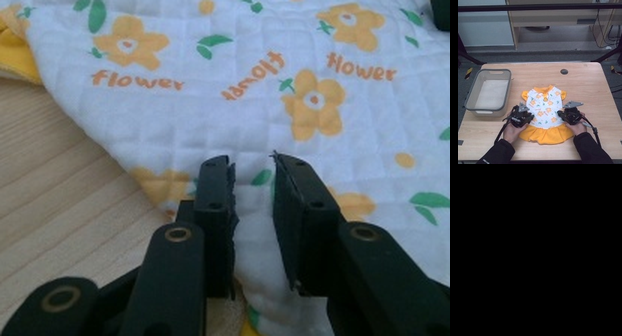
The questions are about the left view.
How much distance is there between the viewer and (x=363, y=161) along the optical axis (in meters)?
0.10

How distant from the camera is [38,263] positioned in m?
0.10

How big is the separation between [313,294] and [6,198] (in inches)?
4.16

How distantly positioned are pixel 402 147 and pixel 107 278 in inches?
4.03

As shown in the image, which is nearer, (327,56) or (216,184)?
(216,184)

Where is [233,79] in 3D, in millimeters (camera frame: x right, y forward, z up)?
(3, 115, 31)

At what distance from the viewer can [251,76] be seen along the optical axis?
0.397 ft

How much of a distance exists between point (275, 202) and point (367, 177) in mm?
31

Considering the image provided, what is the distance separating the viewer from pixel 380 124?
4.26 inches

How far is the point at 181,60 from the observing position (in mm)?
129

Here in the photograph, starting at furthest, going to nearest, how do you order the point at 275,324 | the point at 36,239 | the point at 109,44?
the point at 109,44 → the point at 36,239 → the point at 275,324

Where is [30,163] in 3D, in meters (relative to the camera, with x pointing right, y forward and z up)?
(-0.072, 0.119, 0.002)

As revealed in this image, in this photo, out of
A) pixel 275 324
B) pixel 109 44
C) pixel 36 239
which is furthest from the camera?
pixel 109 44

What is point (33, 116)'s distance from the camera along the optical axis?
0.13 meters

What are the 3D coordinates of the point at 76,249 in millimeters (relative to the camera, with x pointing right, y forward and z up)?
(-49, 106, -27)

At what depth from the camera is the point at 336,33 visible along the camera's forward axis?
0.448ft

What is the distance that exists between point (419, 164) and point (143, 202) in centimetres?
9.1

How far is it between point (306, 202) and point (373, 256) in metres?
0.02

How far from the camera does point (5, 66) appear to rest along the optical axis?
12.6 cm

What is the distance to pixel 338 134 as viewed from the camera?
0.347ft

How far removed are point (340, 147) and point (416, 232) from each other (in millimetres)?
32

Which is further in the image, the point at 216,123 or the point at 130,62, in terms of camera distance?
the point at 130,62

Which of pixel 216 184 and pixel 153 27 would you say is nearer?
pixel 216 184
